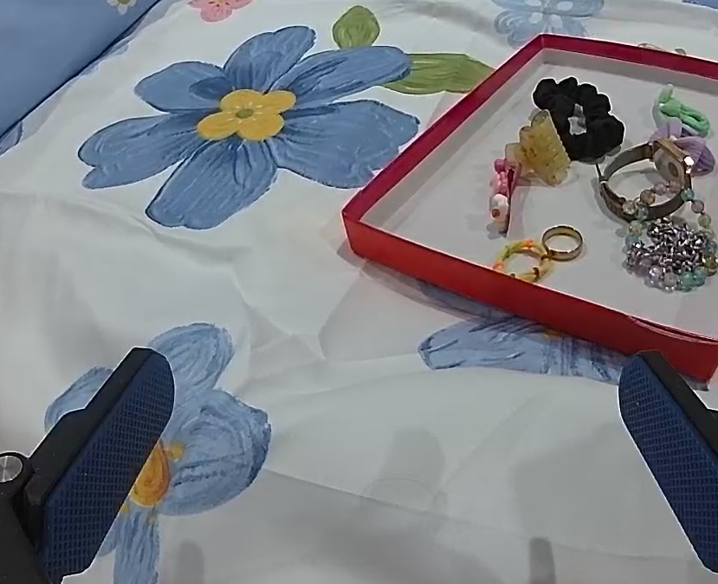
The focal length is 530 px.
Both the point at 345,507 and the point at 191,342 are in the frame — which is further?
the point at 191,342

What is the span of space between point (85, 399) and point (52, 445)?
0.621 feet

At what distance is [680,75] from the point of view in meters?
0.362

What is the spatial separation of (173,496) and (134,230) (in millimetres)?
204

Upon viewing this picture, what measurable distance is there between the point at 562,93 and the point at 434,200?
0.471 feet

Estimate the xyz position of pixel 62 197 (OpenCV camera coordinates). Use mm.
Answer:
(-227, -63, 359)

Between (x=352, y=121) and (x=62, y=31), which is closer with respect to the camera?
(x=352, y=121)

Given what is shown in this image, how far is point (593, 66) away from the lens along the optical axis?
0.406 metres

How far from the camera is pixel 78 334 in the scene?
268 millimetres

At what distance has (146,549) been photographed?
0.171 meters

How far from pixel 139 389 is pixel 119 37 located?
0.596m

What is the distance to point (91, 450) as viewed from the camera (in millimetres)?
80

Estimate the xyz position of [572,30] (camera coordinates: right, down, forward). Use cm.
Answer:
(20.6, -24.8, 44.2)

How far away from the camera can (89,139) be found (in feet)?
1.371

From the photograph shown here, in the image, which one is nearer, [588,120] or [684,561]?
[684,561]

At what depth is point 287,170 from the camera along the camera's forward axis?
357mm

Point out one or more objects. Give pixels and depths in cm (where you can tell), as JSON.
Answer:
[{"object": "watch", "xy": [645, 172]}, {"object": "shallow red tray", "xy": [533, 295], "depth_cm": 23.7}, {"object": "beaded bracelet", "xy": [671, 252]}, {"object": "black scrunchie", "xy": [578, 116], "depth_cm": 35.6}]

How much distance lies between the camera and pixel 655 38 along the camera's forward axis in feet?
1.329
